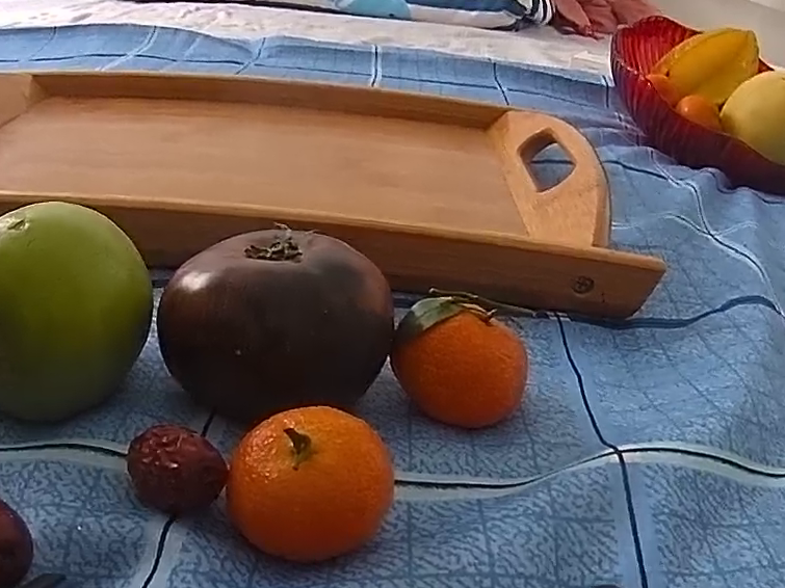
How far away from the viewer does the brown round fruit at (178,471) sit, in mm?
168mm
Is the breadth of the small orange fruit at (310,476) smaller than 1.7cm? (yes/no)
No
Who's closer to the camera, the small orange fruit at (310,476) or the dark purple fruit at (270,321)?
The small orange fruit
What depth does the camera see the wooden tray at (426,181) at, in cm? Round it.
38cm
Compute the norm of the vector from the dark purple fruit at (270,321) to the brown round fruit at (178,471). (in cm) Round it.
5cm
